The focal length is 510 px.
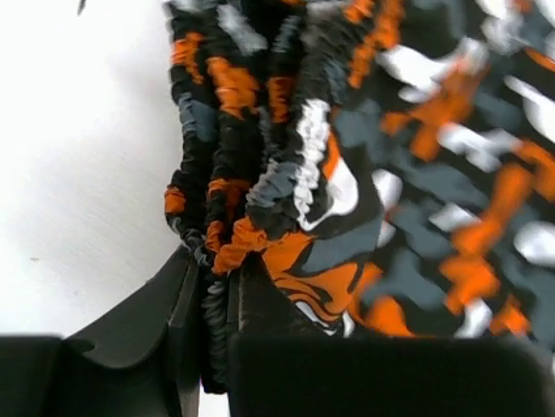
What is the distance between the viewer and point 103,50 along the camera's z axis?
32.5cm

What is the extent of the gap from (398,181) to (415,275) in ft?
0.212

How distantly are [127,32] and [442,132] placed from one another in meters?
0.219

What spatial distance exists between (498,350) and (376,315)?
31.5 cm

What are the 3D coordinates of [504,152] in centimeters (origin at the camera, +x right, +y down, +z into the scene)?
(15.4, -3.8, 35.8)

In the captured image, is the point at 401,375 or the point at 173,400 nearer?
the point at 401,375

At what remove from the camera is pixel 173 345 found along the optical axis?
88 millimetres

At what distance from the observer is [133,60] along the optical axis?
328 millimetres

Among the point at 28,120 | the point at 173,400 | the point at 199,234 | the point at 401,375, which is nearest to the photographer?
the point at 401,375

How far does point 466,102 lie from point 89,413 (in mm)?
343

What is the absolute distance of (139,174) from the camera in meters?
0.346

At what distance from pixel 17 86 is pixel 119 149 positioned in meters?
0.080

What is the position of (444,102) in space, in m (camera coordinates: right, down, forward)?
(0.109, -0.069, 0.341)

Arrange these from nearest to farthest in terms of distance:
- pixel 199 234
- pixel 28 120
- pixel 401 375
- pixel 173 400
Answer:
pixel 401 375 < pixel 173 400 < pixel 199 234 < pixel 28 120

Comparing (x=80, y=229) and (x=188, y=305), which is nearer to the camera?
(x=188, y=305)

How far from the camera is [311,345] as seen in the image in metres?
0.036

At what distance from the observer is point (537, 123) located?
35.1 cm

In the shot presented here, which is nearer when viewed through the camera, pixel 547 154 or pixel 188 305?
pixel 188 305

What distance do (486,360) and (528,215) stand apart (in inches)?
14.47

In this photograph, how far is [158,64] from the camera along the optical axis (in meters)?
0.330

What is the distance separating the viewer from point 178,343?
9.3 cm

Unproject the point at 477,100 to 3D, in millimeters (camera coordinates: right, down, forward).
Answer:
(132, -72, 348)

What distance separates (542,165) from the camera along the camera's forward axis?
358mm
